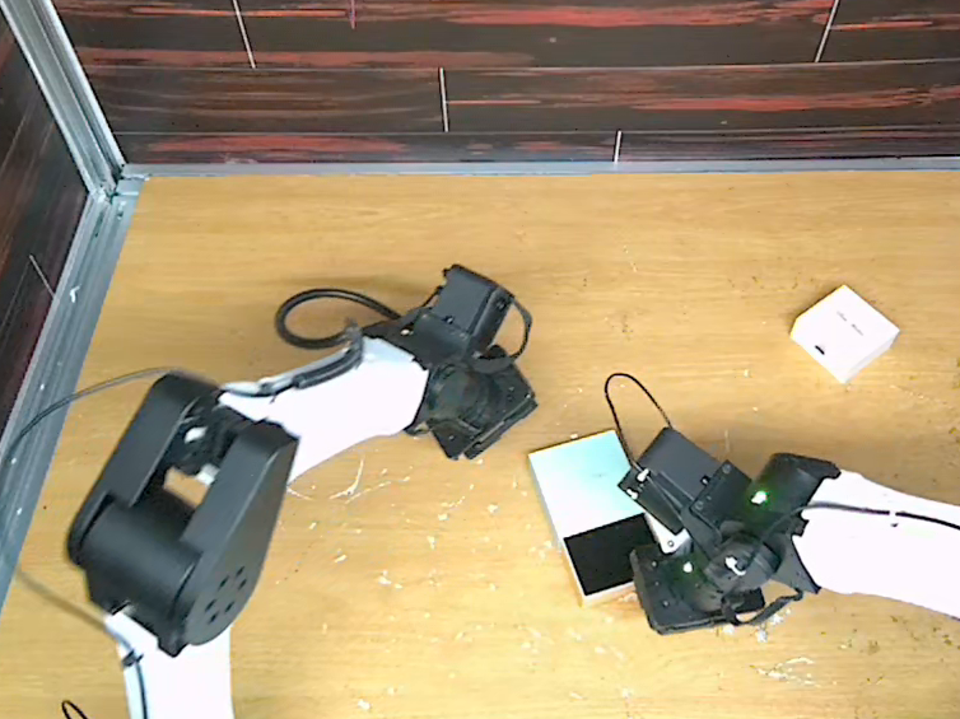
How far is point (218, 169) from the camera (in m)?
1.247
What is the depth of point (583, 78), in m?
1.130
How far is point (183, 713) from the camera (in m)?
0.575
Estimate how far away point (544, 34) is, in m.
1.084
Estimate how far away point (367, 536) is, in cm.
91.9
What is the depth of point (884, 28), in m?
1.087
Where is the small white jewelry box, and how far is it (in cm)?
(843, 335), 103.0 cm
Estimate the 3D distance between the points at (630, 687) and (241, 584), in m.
0.450
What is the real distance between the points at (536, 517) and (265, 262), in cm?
46.6
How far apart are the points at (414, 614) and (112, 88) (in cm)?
73.1
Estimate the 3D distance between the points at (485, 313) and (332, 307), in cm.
21.3
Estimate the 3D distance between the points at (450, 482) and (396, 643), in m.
0.161
